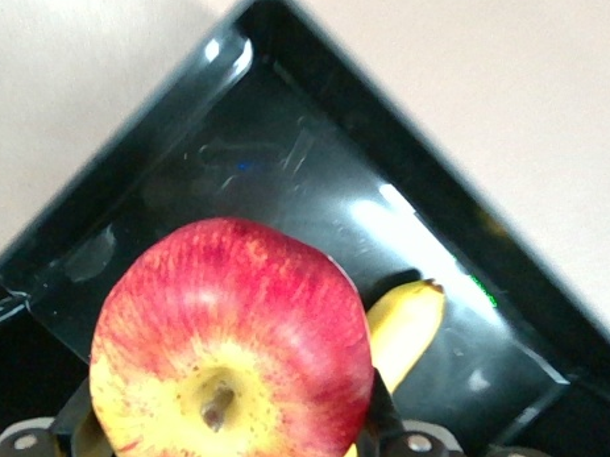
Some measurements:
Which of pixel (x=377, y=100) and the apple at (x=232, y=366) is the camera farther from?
Pixel (x=377, y=100).

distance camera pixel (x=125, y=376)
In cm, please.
11.6cm.

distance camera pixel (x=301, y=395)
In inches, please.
4.6in.

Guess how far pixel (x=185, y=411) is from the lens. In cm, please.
11.7cm.

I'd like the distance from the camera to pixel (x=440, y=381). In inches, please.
13.8in.

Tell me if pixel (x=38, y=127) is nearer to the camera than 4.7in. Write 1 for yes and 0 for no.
0

